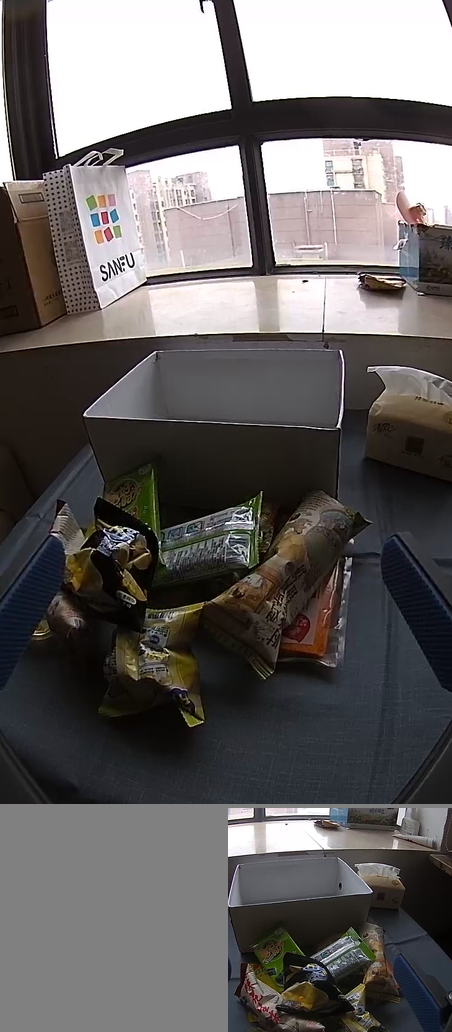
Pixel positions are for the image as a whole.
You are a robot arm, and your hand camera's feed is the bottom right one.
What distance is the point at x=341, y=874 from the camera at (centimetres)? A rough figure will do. 55 cm.
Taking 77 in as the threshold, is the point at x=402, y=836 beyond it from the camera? No.
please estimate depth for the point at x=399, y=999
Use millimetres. 305 mm.
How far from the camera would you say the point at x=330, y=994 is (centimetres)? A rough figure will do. 24 cm.
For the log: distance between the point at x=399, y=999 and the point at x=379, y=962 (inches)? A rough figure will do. 3 in.
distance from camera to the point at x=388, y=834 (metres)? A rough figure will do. 0.87 m.
